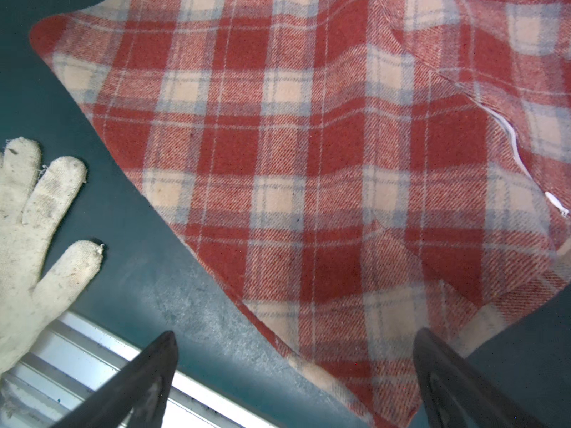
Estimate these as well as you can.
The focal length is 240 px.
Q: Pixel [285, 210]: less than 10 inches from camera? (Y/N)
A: Y
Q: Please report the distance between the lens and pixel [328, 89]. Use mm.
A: 205 millimetres
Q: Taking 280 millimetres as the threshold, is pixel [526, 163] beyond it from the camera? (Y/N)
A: N
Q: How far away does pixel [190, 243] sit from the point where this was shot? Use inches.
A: 8.0 inches
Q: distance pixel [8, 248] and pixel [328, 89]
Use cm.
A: 30.2 centimetres
